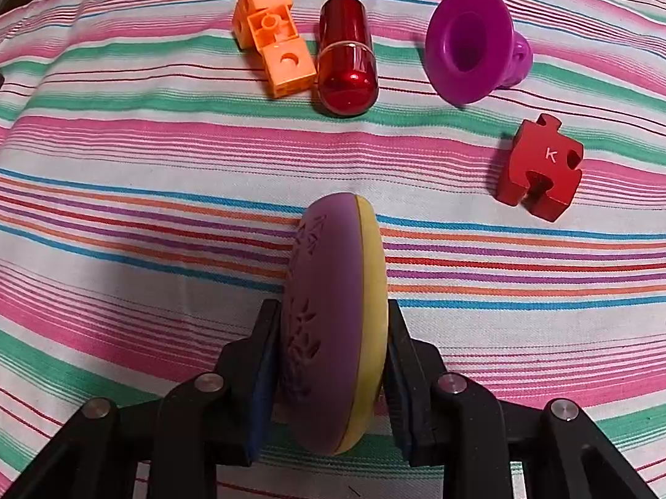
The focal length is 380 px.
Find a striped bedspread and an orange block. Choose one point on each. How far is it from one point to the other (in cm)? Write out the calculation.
Striped bedspread: at (138, 185), depth ≈ 14.8 cm
Orange block: at (291, 72), depth ≈ 15.4 cm
Gap in the image plane ≈ 8.2 cm
Depth gap = 15.4 - 14.8 = 0.6 cm
Total distance = √(gap in the image plane² + depth gap²) = √(8.2² + 0.6²) = 8.2 cm
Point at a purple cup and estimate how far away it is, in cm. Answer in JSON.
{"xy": [476, 53], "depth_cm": 14.9}
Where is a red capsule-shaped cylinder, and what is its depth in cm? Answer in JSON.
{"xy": [346, 61], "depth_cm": 15.1}
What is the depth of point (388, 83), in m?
0.173
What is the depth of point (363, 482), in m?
0.095
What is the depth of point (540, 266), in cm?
12.7
